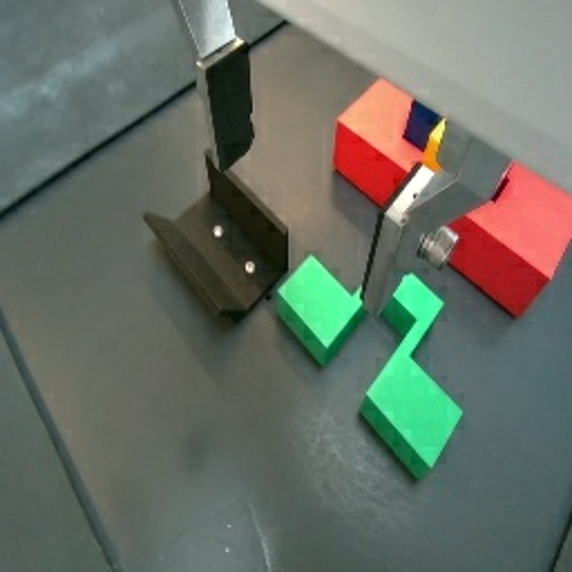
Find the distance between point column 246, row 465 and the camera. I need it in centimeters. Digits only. 28.0
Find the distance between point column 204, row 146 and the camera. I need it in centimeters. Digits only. 44.2
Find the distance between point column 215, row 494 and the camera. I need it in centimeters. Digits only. 27.1
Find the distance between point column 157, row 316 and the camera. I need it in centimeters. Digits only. 33.9
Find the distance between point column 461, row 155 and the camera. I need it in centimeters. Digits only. 9.1
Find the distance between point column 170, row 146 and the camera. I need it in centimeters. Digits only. 44.3
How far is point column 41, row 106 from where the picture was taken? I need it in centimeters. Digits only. 40.4
